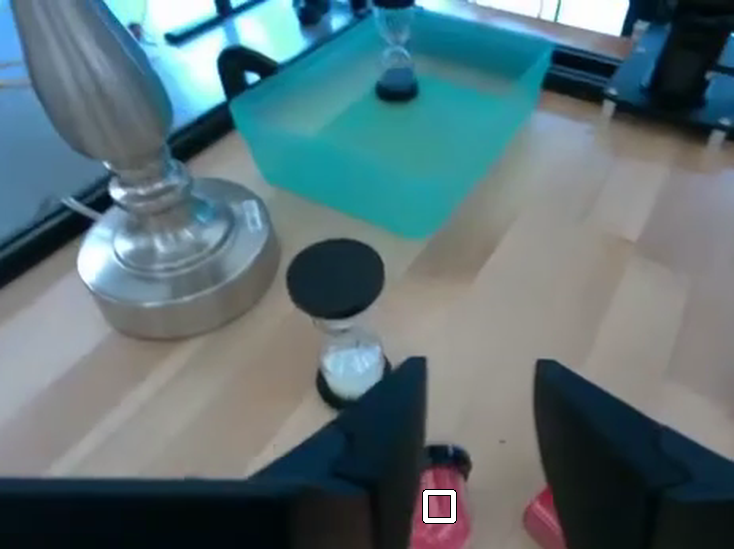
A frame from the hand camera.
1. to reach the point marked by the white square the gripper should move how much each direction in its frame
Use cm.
left 0.6, then down 12.0, then forward 9.3
